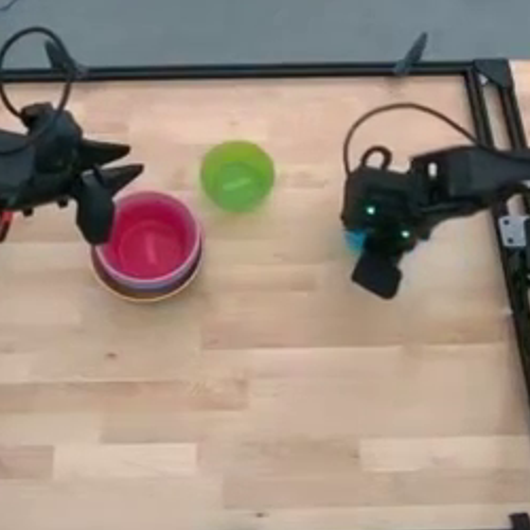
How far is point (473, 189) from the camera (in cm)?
75.0
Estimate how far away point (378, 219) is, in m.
0.89
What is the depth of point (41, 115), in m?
0.72
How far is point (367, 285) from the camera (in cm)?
88.2
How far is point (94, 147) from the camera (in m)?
0.80
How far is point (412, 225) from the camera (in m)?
0.85
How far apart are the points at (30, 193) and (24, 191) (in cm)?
0.8
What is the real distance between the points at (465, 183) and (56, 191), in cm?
45.4
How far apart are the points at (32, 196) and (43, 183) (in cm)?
1.7
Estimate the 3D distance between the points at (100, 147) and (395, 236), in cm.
39.8
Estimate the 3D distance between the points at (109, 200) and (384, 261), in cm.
38.9
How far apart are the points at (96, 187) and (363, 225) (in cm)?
35.9
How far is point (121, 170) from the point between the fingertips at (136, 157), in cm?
4.3
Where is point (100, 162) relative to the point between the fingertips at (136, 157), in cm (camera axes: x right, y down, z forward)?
-4.4, 0.5, 0.1
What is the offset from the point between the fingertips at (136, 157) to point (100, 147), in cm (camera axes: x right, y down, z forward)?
-4.1, -1.2, -1.4
